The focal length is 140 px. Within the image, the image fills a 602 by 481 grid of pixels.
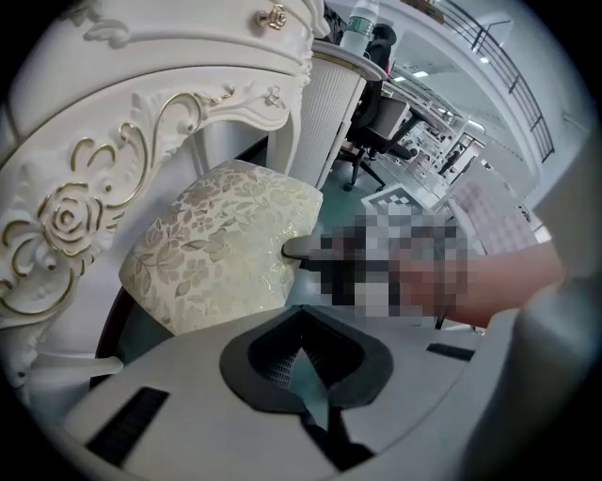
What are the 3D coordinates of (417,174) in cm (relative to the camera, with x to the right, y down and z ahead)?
(211.2, -115.2, 199.4)

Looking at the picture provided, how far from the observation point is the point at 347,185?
3.372 feet

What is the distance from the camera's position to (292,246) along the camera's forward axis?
0.638ft

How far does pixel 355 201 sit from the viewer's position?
1.007 meters

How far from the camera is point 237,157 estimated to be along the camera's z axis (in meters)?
0.788

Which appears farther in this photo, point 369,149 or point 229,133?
point 369,149

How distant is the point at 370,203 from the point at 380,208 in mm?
14

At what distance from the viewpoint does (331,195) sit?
959mm

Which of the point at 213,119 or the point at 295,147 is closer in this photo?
the point at 213,119

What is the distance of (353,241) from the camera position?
15.5 centimetres

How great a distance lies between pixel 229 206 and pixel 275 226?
85 mm

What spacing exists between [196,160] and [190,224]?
53.1 cm

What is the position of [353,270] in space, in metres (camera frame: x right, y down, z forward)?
(0.060, 0.036, 0.151)

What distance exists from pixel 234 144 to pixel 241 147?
0.090m

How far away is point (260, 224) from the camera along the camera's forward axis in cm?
21.0

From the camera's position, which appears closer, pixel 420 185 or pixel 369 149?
pixel 369 149

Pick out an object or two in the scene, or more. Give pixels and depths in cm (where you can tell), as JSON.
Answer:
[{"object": "seat", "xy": [226, 245], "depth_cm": 18.0}, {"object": "black office chair", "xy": [368, 105]}, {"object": "white ribbed column", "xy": [334, 102]}]

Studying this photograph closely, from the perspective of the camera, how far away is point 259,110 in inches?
6.04
